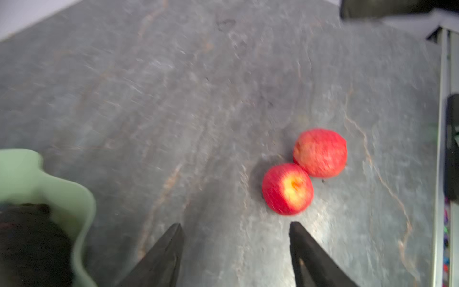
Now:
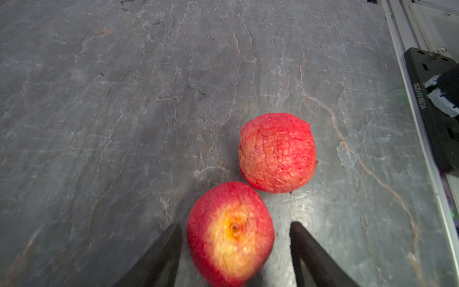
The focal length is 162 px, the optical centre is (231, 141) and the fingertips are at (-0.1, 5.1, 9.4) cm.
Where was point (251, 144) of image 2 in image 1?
[307, 144]
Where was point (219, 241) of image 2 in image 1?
[287, 187]
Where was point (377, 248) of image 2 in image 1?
[376, 230]
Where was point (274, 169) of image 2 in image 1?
[320, 162]
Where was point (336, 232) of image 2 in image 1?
[349, 213]
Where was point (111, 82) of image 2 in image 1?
[212, 85]
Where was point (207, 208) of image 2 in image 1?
[280, 171]
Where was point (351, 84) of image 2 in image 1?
[387, 116]
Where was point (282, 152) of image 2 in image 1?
[326, 153]
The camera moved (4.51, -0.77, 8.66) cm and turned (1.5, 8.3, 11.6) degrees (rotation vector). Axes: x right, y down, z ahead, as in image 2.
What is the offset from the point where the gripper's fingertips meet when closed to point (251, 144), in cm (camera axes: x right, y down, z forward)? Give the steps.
Match in image 1: (307, 144)
Lens distortion: small
With the camera's turn undone = (307, 144) rotated by (-1.5, -8.3, -11.6) degrees = (280, 136)
Parallax in x = 280 − 251 = 29 px
Pixels from centre = 280 − 231 = 49 px
Depth = (focal length × move right − pixels from centre × move ahead) ÷ parallax = (162 × 4.51 − 49 × 8.66) ÷ 29 = (730.62 − 424.34) ÷ 29 = 306.28 ÷ 29 = 10.6 cm
Right of the camera = (x − centre x) × depth ÷ focal length = (251 − 231) × 10.6 ÷ 162 = 1.3 cm
Down from the camera = (y − centre y) × depth ÷ focal length = (144 − 141) × 10.6 ÷ 162 = 0.2 cm
From the fingertips = (right, down, depth) − fingertips = (1.3, 0.2, 10.6) − (-0.1, 5.1, 9.4) = (1.4, -4.9, 1.2) cm
If I closed now, would that point be between the fingertips? no
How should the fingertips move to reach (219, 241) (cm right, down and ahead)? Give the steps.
Match in image 1: (287, 187)
Lens distortion: small
With the camera's turn undone = (287, 187) rotated by (-1.5, -8.3, -11.6) degrees = (270, 180)
Parallax in y = 180 − 241 = -61 px
Pixels from centre = 180 − 141 = 39 px
Depth = (focal length × move down − pixels from centre × move ahead) ÷ parallax = (162 × (-0.77) − 39 × 8.66) ÷ (-61) = (-124.74 − 337.74) ÷ (-61) = -462.48 ÷ (-61) = 7.6 cm
Right of the camera ≈ -0.6 cm
Down from the camera ≈ 4.4 cm
From the fingertips = (right, down, depth) − fingertips = (-0.6, 4.4, 7.6) − (-0.1, 5.1, 9.4) = (-0.5, -0.7, -1.8) cm
If I closed now, would that point be between the fingertips? maybe
